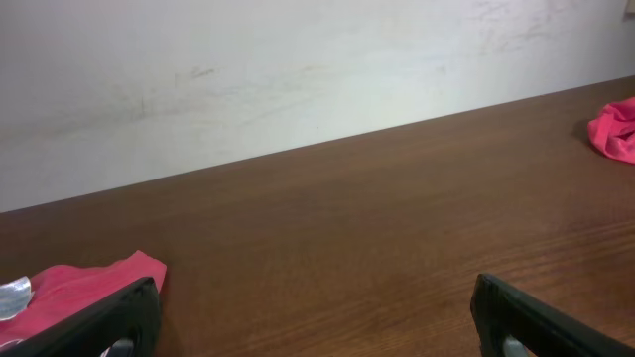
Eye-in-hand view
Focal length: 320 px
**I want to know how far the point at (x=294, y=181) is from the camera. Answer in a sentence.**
From the viewpoint of this photo, the point at (x=294, y=181) is 0.515 m away.

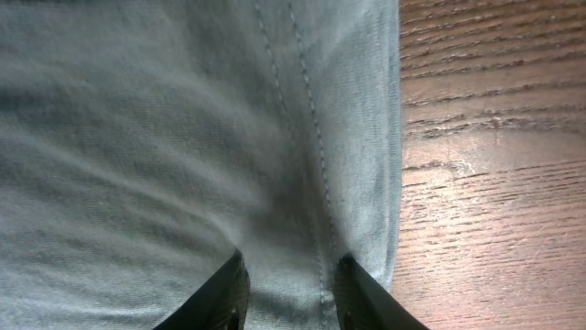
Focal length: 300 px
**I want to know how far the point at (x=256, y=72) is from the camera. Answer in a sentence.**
From the viewpoint of this photo, the point at (x=256, y=72) is 0.067 m away.

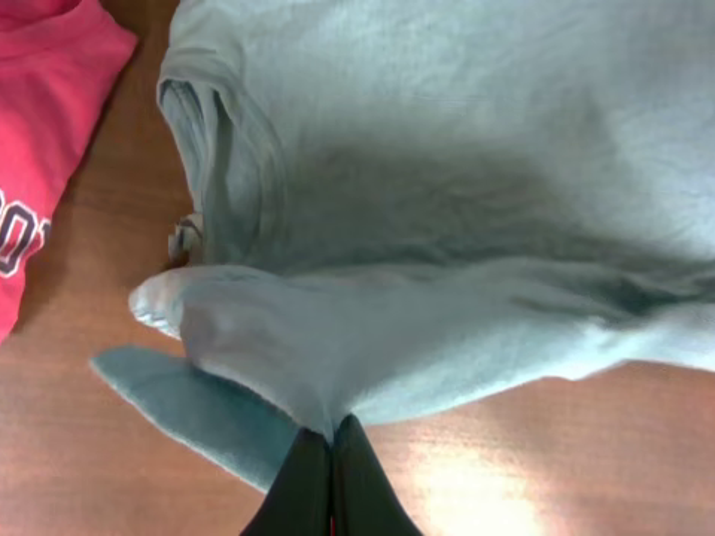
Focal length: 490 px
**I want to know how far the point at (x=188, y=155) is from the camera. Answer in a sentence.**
From the viewpoint of this photo, the point at (x=188, y=155) is 0.307 m away.

